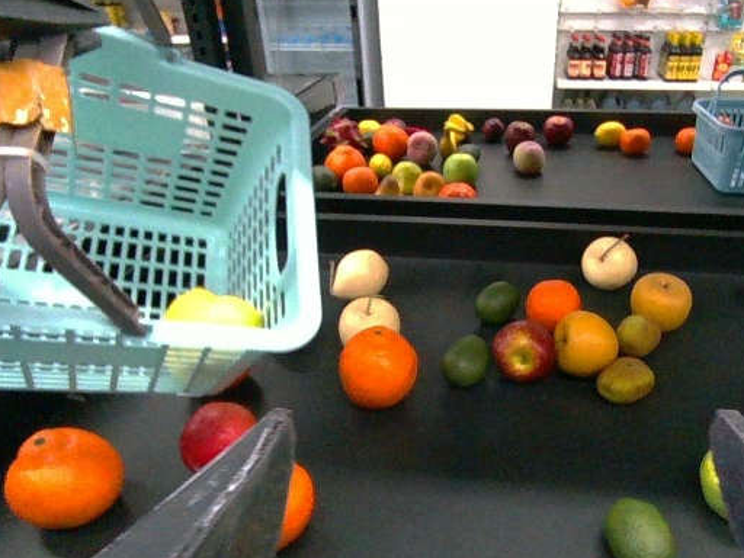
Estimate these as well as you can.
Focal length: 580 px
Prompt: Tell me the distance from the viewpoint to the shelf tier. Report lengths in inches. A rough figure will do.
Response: 23 in.

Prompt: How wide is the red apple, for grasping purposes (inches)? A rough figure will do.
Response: 3 in.

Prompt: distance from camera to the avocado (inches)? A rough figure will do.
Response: 20 in.

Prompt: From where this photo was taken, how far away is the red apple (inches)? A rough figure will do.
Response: 29 in.

